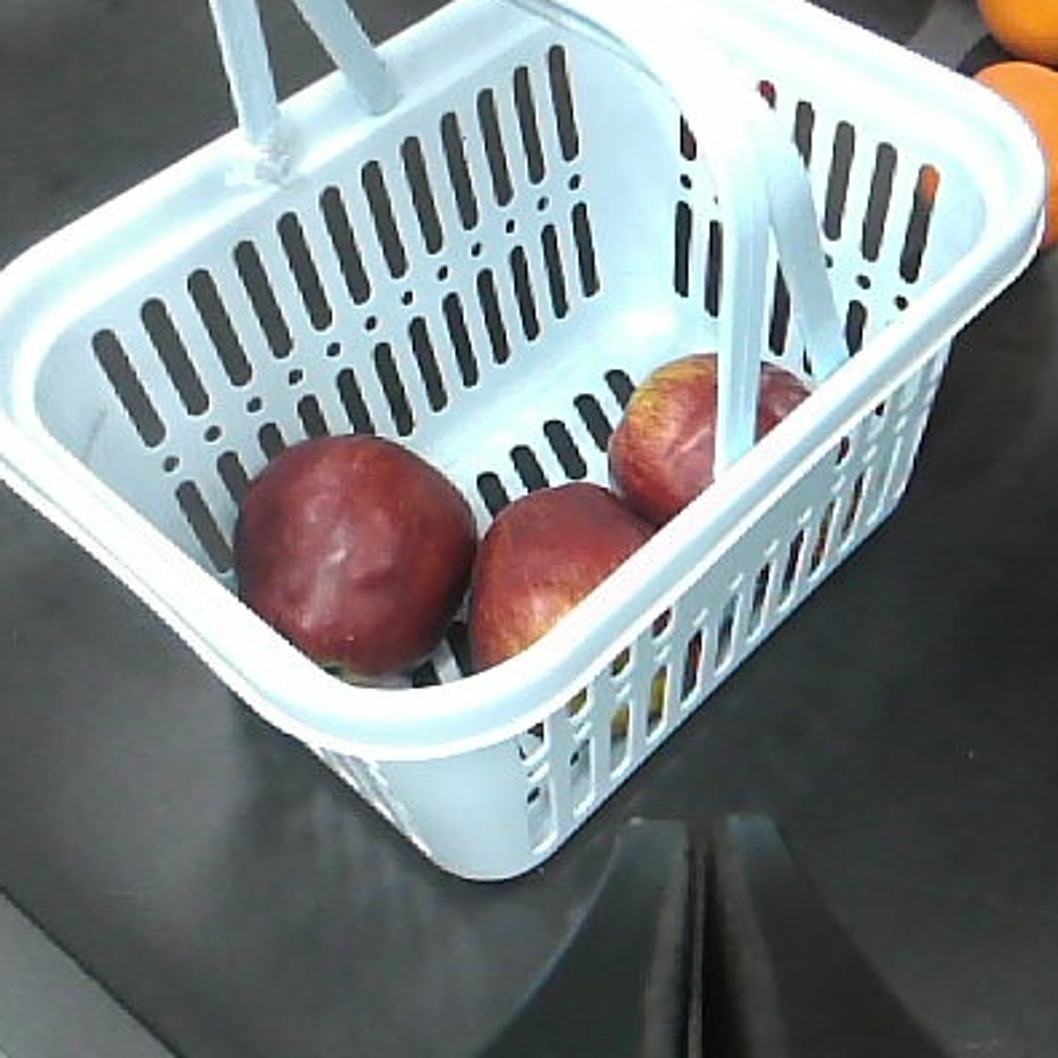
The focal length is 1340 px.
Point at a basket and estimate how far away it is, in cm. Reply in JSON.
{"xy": [483, 719], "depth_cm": 28.2}
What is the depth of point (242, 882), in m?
0.407
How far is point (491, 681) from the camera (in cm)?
28.3
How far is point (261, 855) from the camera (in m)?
0.413
